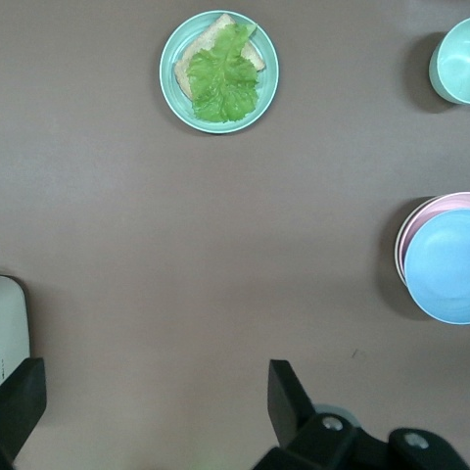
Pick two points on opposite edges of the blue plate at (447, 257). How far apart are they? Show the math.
Physical size: about 19.4 cm
Edge pixels: (447, 211), (447, 322)
Size in the image = 322 - 211 = 111 px
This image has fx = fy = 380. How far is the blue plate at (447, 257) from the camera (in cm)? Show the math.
Depth = focal length * physical size / size in the image = 380 * 19.4 / 111 = 66.4 cm
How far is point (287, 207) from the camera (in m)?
0.673
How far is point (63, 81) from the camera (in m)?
0.647
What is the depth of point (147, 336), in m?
0.693
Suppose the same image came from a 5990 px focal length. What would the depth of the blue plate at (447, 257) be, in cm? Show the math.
Depth = focal length * physical size / size in the image = 5990 * 19.4 / 111 = 1046.9 cm
